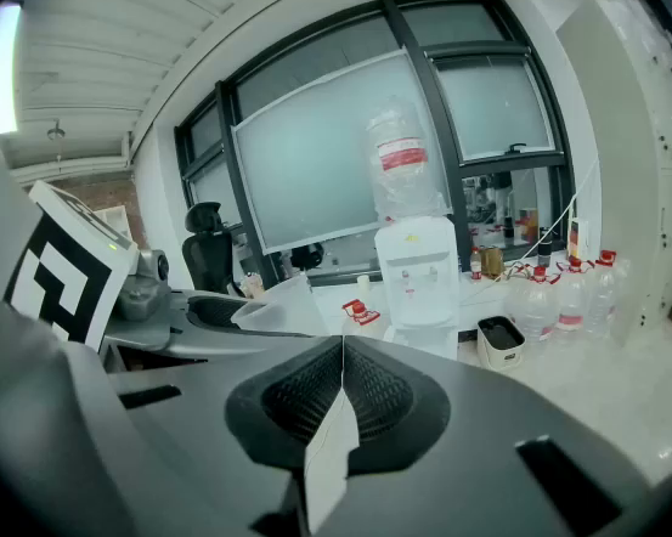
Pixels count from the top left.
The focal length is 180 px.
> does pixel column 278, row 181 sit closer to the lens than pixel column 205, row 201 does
Yes
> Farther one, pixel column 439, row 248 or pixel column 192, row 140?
pixel column 192, row 140
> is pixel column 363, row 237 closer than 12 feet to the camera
Yes
